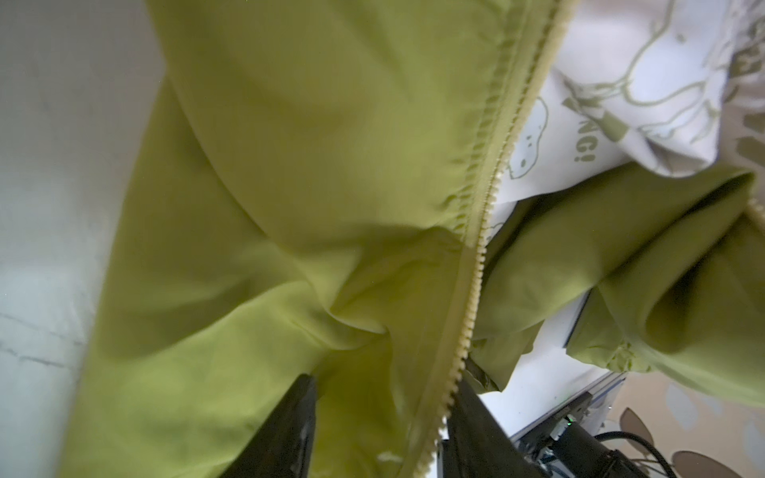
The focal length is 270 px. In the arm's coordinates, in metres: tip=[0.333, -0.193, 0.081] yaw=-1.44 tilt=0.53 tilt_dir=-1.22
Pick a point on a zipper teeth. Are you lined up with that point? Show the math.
Zipper teeth: at (455, 375)
Where the gripper would land: (380, 392)
Offset right in the image ≈ 0.015 m
Offset up in the image ≈ 0.016 m
Image right, in the arm's axes = (cos(yaw), sin(yaw)) = (cos(-1.44), sin(-1.44)) = (0.130, -0.991)
Image up, in the arm's axes = (-sin(yaw), cos(yaw)) = (0.991, 0.130)
Move = offset right · image right + offset up · image up = 0.015 · (0.130, -0.991) + 0.016 · (0.991, 0.130) = (0.018, -0.013) m
Target = tip + move = (0.333, -0.193) + (0.018, -0.013) = (0.351, -0.206) m
Distance to move = √(0.018² + (-0.013)²) = 0.022 m
Lined up (within 0.02 m)? 0.022 ≥ 0.02, so no
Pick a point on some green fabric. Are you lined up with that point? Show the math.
Green fabric: at (296, 249)
Where the gripper would land: (380, 392)
Offset right in the image ≈ -0.016 m
Offset up in the image ≈ 0.040 m
Image right, in the arm's axes = (cos(yaw), sin(yaw)) = (cos(-1.44), sin(-1.44)) = (0.130, -0.991)
Image up, in the arm's axes = (-sin(yaw), cos(yaw)) = (0.991, 0.130)
Move = offset right · image right + offset up · image up = -0.016 · (0.130, -0.991) + 0.040 · (0.991, 0.130) = (0.038, 0.021) m
Target = tip + move = (0.333, -0.193) + (0.038, 0.021) = (0.371, -0.172) m
Distance to move = √(0.038² + 0.021²) = 0.043 m
Lined up (within 0.02 m)? 0.043 ≥ 0.02, so no
